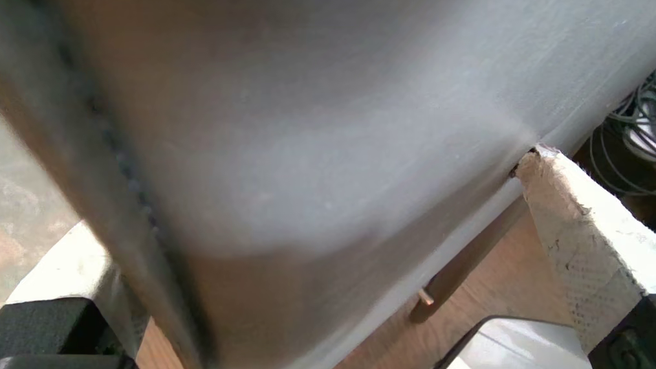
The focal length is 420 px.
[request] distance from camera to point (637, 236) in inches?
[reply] 3.4 inches
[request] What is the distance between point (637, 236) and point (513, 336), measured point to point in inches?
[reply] 20.5 inches
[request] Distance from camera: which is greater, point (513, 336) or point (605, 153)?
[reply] Point (605, 153)
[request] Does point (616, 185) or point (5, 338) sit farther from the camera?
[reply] Point (616, 185)
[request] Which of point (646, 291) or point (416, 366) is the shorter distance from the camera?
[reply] Point (646, 291)
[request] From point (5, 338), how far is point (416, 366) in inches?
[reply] 29.0 inches
